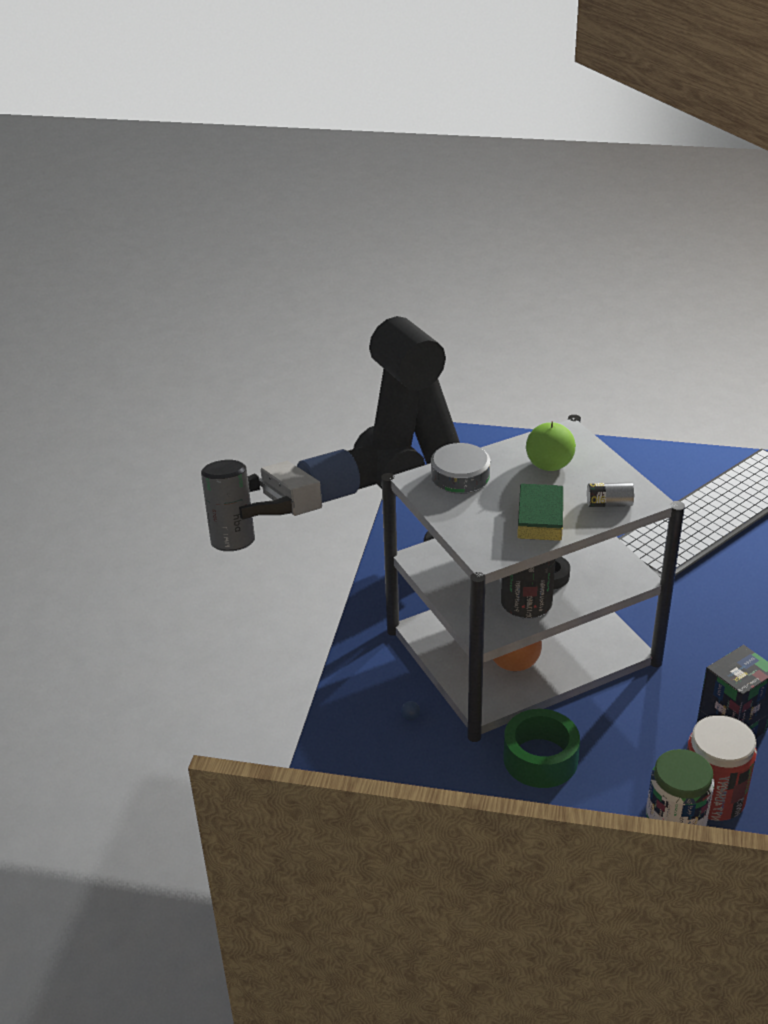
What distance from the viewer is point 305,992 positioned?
159.5 cm

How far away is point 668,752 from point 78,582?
87.53 inches

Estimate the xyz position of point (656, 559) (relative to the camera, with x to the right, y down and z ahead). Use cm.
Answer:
(45.7, 8.0, 212.0)

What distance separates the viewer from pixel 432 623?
2.004m

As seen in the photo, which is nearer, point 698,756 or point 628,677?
point 698,756

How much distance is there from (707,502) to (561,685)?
542 millimetres

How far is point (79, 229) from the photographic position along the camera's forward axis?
5.356 m

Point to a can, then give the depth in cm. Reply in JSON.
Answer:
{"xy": [460, 468], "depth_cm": 178.6}

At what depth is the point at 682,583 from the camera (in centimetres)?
209.0

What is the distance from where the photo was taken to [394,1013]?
5.191 ft

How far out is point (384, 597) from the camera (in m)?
2.083

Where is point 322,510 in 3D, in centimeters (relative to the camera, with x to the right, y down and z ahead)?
(-18.1, -0.4, 372.4)

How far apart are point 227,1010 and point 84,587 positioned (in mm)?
1378

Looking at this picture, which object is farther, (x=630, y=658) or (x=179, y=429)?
(x=179, y=429)

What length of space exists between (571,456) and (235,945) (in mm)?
803

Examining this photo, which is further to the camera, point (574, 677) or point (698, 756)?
point (574, 677)

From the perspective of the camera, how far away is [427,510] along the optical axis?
1.767 m

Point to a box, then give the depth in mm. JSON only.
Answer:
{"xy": [737, 689], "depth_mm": 1724}

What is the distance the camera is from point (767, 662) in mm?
1764
